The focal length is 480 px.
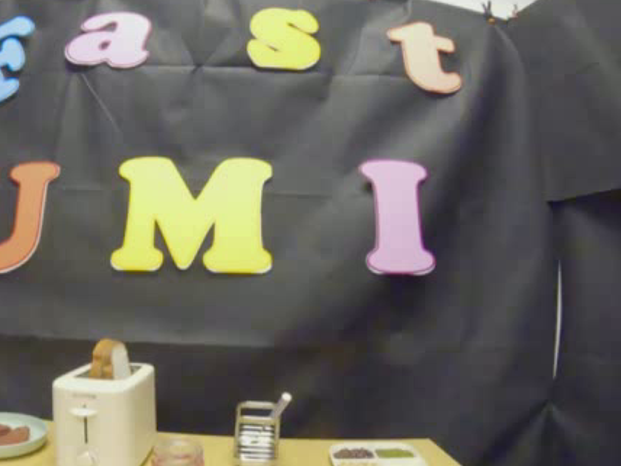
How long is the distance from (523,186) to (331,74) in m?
0.569

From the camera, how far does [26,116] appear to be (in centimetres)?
108.8

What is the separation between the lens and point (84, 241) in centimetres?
97.8

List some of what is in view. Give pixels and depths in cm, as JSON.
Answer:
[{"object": "small metal rack", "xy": [258, 434], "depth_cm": 66.8}, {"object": "white divided dish", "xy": [379, 460], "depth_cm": 63.3}, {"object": "white toaster", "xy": [105, 420], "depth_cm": 54.0}]

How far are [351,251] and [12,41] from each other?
1248 millimetres

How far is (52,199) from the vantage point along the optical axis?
3.317 feet

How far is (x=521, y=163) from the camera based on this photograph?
114.4cm

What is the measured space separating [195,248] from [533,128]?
0.962m

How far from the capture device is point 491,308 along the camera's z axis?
1.038m

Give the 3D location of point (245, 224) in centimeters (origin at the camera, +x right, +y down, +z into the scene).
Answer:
(-13.6, -2.3, 101.6)

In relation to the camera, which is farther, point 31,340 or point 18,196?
point 18,196

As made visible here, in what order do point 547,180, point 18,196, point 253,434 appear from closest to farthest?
point 253,434 → point 18,196 → point 547,180

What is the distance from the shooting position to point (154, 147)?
107.1cm

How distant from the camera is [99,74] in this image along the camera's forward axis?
3.697 ft

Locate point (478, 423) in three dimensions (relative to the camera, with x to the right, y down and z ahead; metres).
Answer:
(0.403, 0.465, 0.961)

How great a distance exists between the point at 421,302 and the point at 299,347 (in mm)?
291

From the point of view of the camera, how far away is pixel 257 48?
119.1 cm

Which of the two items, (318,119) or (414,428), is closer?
(414,428)
